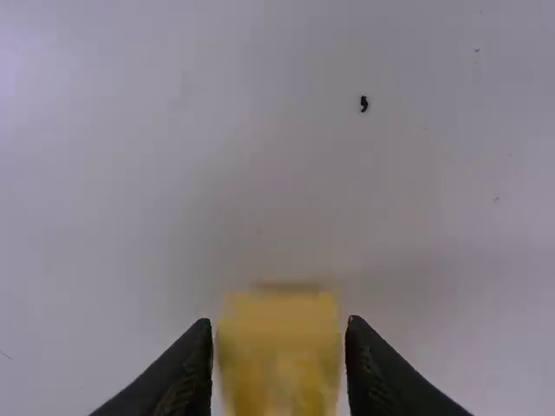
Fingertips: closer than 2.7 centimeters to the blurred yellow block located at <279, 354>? yes
